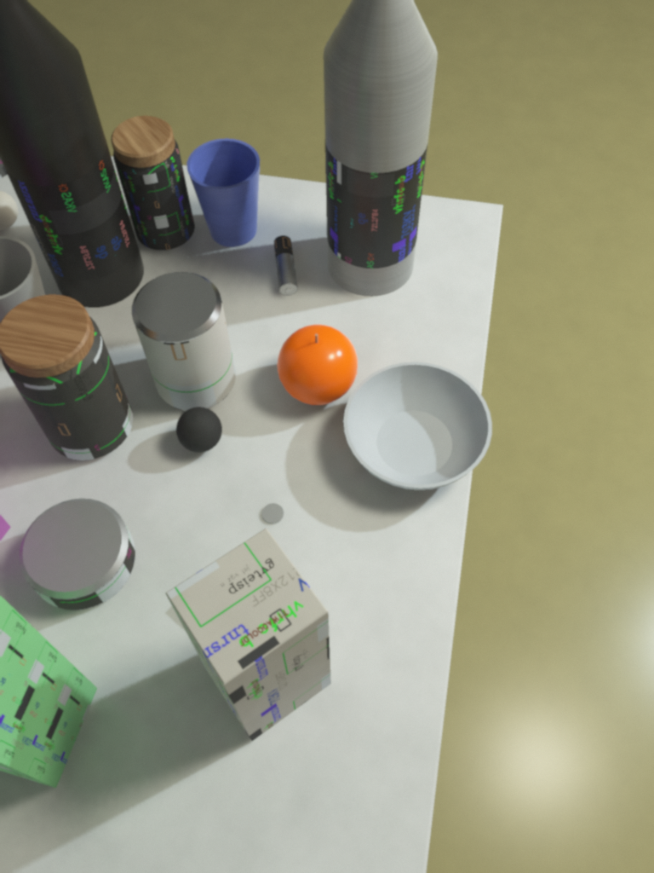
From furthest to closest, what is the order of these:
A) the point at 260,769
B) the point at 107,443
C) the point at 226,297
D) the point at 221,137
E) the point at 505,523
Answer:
1. the point at 221,137
2. the point at 505,523
3. the point at 226,297
4. the point at 107,443
5. the point at 260,769

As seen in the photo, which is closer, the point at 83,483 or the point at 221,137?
the point at 83,483

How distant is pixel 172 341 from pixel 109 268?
0.546ft

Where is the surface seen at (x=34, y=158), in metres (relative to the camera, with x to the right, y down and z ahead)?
(-0.232, -0.221, 0.644)

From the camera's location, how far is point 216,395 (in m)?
0.73

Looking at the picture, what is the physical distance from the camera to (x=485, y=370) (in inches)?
58.72

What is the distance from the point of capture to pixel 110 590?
635mm

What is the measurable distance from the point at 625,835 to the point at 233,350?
2.810 feet

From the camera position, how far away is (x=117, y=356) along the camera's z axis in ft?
2.53

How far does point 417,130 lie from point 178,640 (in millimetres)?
445

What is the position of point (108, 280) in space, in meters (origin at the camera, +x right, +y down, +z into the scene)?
(-0.209, -0.149, 0.776)

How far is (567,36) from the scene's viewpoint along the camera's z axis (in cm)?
199.9

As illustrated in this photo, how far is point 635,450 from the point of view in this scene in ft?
4.60

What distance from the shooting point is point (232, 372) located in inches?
28.84

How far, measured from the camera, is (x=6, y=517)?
686 mm

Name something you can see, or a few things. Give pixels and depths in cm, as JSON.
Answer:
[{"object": "bowl", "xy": [417, 425], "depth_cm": 72.2}, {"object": "jar", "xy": [153, 182], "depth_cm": 75.6}]

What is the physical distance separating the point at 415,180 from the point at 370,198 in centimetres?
4.2
